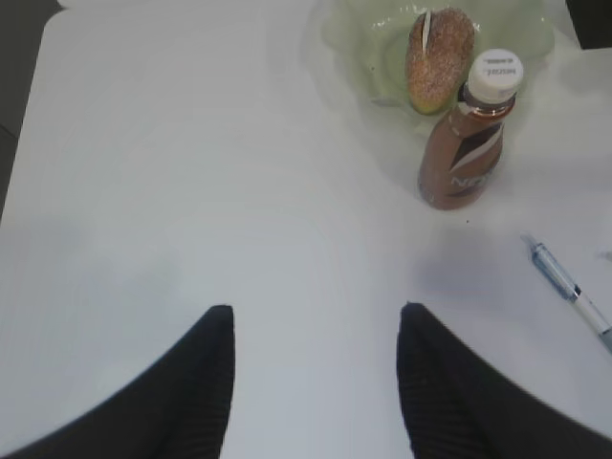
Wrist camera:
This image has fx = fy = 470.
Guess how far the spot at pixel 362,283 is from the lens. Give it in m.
0.414m
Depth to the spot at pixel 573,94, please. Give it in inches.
18.8in
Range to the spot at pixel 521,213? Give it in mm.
430mm
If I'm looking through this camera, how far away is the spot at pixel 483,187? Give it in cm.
40.4cm
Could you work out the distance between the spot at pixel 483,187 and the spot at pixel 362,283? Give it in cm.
13.2cm
